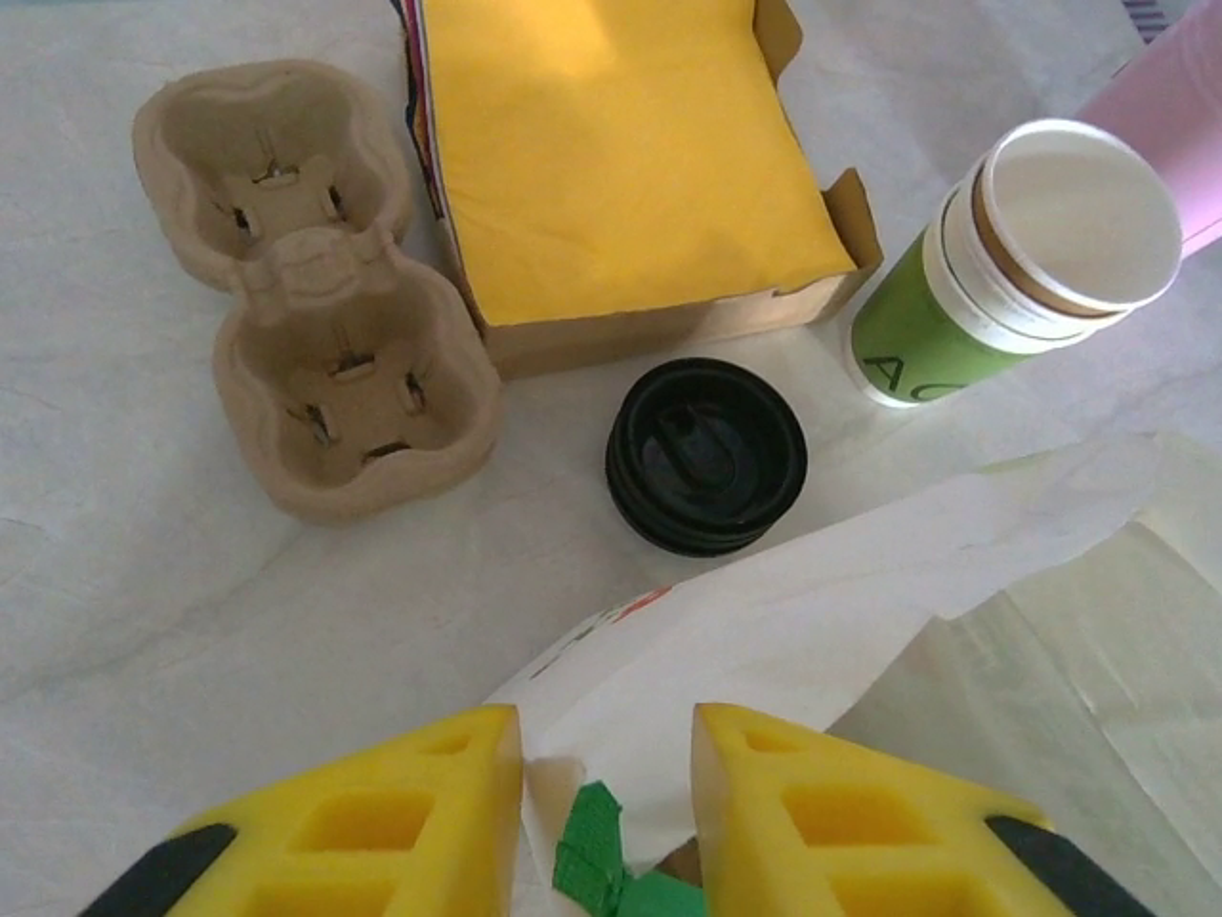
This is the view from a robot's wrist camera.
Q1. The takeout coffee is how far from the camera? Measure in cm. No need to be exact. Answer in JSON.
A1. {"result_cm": 32}

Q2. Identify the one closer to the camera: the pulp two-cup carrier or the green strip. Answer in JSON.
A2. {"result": "green strip"}

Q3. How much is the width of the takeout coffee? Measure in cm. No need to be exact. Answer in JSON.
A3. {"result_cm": 8}

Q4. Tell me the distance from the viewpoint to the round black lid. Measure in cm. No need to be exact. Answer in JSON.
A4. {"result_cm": 36}

